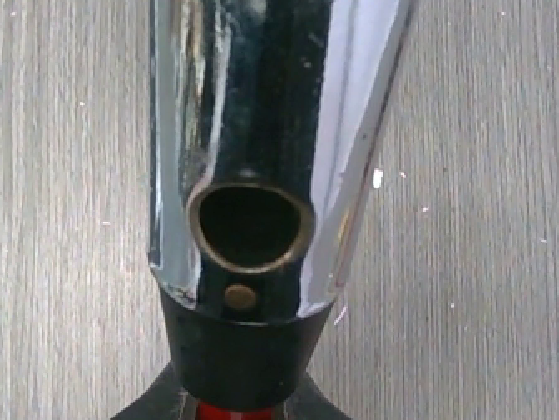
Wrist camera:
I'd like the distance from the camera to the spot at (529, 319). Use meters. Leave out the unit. 0.297
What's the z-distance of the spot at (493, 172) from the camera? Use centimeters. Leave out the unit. 30.6
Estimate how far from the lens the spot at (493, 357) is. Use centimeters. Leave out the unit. 29.3
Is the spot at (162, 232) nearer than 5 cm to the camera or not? nope
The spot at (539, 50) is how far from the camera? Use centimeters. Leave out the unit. 31.6
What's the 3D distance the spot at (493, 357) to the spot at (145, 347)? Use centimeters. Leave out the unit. 15.6
